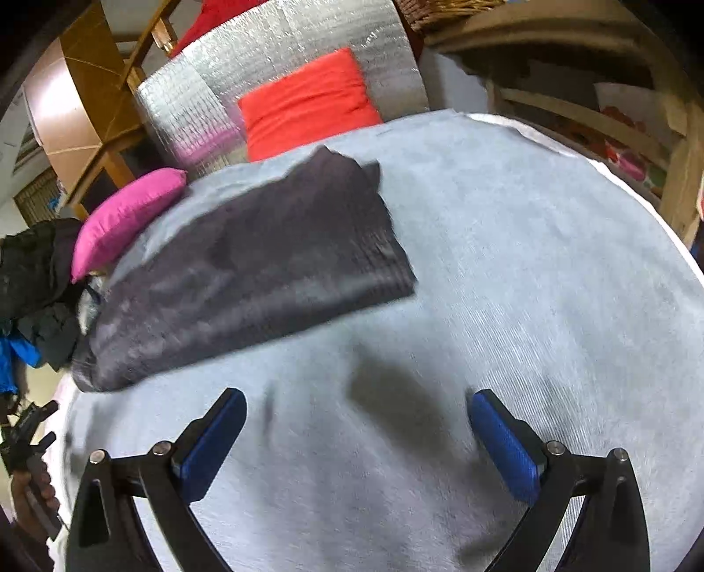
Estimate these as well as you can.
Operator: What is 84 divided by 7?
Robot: 84 divided by 7 is 12.
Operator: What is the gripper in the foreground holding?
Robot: The gripper in the foreground is not holding anything.
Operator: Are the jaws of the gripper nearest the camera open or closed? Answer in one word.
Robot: Open
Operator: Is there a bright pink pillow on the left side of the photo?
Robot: Yes, there is.
Operator: Nearer to camera: the dark grey garment at (247, 272), or the red cushion at (308, 104)? Tell me briefly.
Robot: The dark grey garment is nearer.
Operator: Where along the depth axis is the pale blue cover at (528, 286), counting from the camera, in inches? Tell me briefly.
Robot: The depth is 6.2 in.
Operator: How far away from the viewer does the spot at pixel (379, 252) sit, in inches? Tell me briefly.
Robot: I'd say 6.8 in.
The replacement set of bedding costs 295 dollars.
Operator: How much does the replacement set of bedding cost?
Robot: 295 dollars
